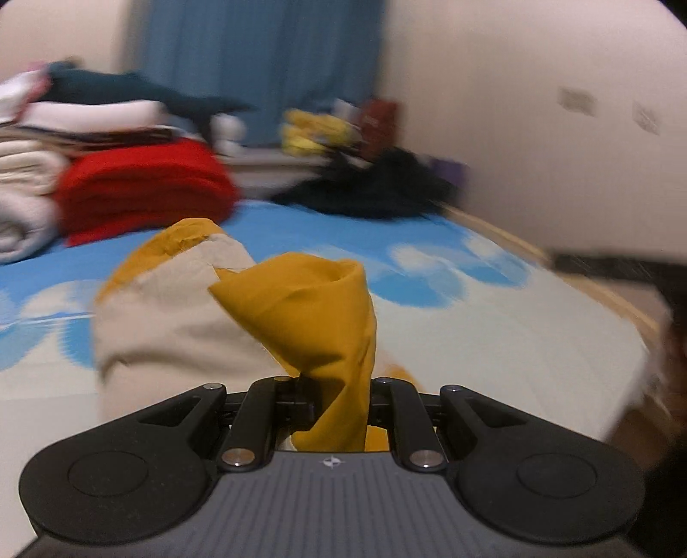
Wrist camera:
- nearer of point (295, 407) and point (309, 163): Point (295, 407).
- distance from camera to point (205, 438): 71 millimetres.
- additional distance point (242, 21) beyond point (169, 156): 671 millimetres.
- closer to viewer point (434, 154) vs point (545, 475): Point (545, 475).
- Euclidean distance point (295, 407) to point (309, 163): 1478 millimetres.
